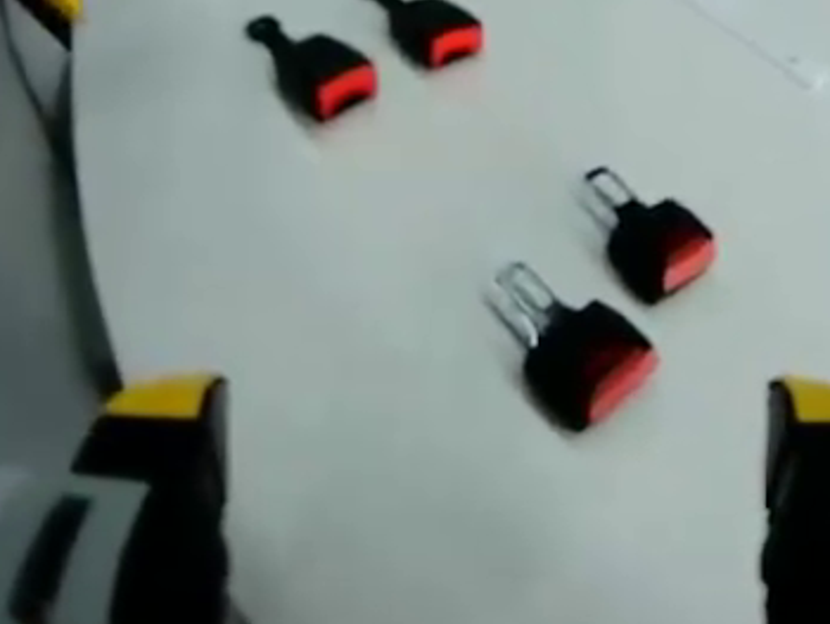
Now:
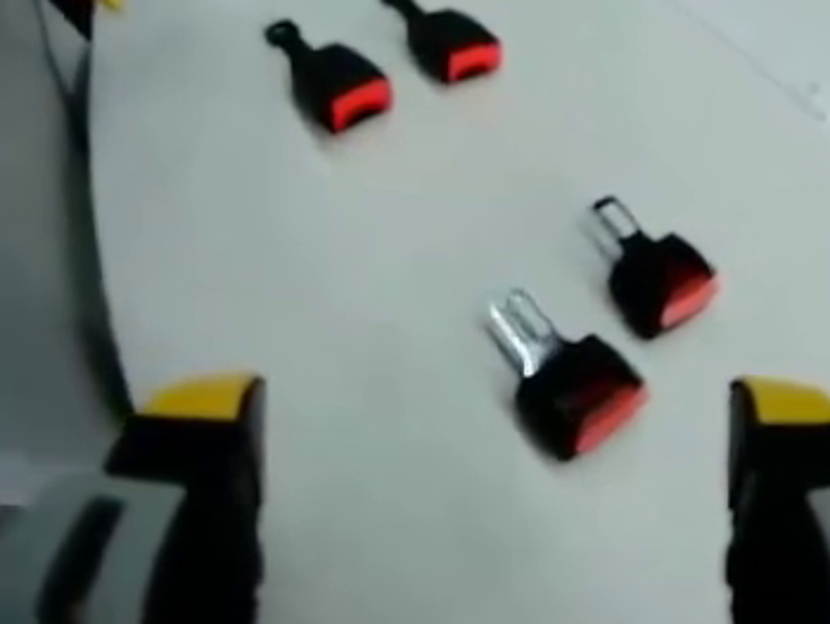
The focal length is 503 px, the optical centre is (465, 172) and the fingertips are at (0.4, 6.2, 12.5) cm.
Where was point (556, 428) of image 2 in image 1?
[566, 399]
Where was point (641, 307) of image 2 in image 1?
[641, 272]
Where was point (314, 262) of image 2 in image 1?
[306, 248]
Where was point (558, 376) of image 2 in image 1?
[564, 345]
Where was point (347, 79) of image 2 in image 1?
[332, 68]
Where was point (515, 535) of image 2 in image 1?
[532, 512]
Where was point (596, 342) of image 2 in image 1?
[600, 308]
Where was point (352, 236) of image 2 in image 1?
[344, 220]
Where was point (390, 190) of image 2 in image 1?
[380, 173]
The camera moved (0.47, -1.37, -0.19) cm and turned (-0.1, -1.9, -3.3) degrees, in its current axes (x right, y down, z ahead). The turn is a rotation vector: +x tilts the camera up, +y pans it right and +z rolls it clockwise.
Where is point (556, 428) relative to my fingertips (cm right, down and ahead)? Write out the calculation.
In image 1: (566, 399)
Lens distortion: too large to triangulate
Estimated depth ≈ 20.4 cm
Right of the camera ≈ 4.1 cm
Down from the camera ≈ 11.6 cm
From the fingertips = (right, down, depth) − fingertips = (4.1, 11.6, 20.4) − (0.4, 6.2, 12.5) = (3.7, 5.4, 7.9) cm
Would the fingertips close on that exact spot? no
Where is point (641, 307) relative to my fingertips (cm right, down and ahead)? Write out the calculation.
In image 1: (641, 272)
Lens distortion: too large to triangulate
Estimated depth ≈ 24.9 cm
Right of the camera ≈ 9.3 cm
Down from the camera ≈ 7.1 cm
From the fingertips = (right, down, depth) − fingertips = (9.3, 7.1, 24.9) − (0.4, 6.2, 12.5) = (8.9, 0.9, 12.4) cm
Would the fingertips close on that exact spot? no
